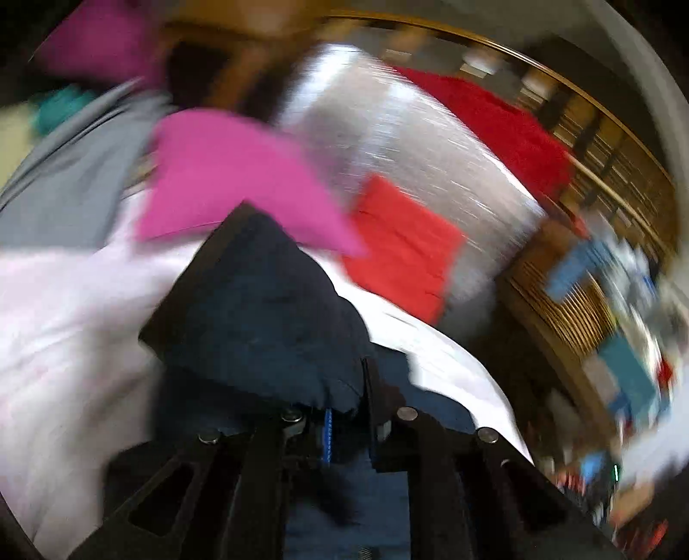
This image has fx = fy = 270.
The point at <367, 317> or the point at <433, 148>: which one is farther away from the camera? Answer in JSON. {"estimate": "point at <433, 148>"}
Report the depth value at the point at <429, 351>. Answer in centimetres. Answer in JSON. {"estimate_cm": 59.2}
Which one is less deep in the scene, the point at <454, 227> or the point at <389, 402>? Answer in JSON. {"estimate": "point at <389, 402>"}
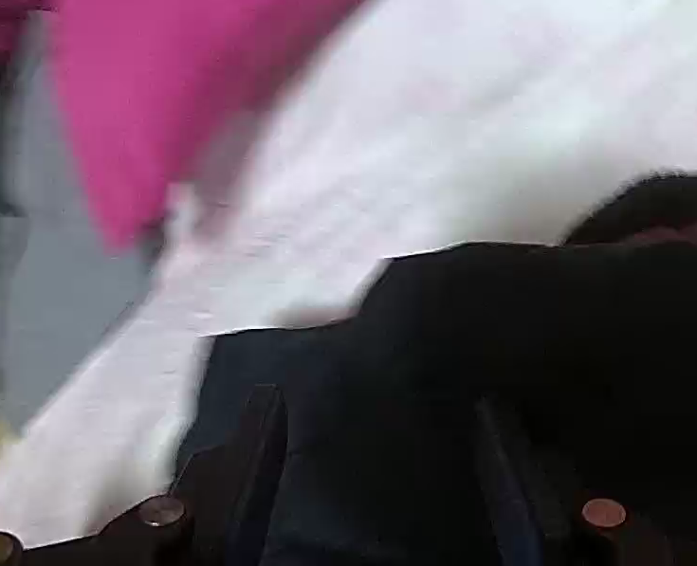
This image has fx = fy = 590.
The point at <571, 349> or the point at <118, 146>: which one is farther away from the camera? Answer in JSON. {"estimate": "point at <118, 146>"}
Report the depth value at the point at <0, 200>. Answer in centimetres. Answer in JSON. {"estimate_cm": 50.7}
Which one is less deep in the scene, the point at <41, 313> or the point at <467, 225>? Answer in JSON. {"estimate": "point at <467, 225>"}
